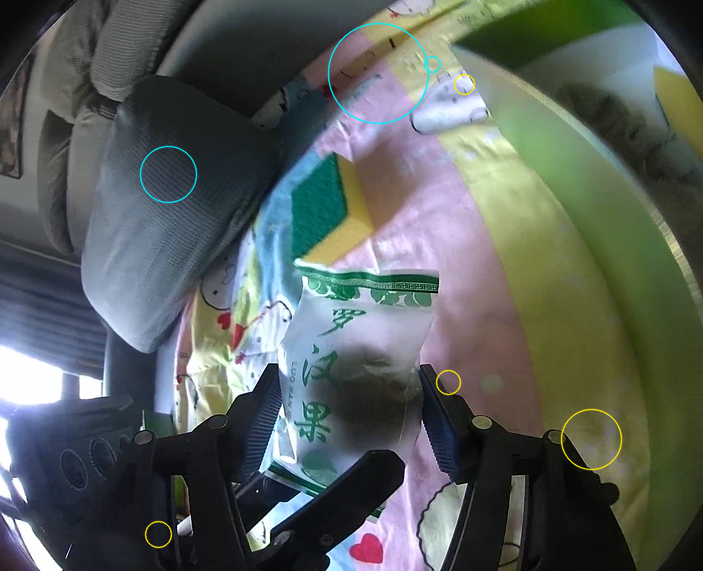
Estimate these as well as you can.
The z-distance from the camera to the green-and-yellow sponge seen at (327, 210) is 183 millimetres.
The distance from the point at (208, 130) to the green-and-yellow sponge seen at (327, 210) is 263 millimetres.
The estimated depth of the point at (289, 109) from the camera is 360 millimetres.
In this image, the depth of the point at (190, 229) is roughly 323 millimetres.
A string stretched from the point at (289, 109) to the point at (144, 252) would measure 335 millimetres.
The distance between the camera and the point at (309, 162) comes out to 276 millimetres.
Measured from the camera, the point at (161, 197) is 287 millimetres away.
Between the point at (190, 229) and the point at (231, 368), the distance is 200 millimetres.
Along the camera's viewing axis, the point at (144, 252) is 344 millimetres out.
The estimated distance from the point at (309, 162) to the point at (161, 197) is 215 millimetres.
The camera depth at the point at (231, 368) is 292 millimetres.
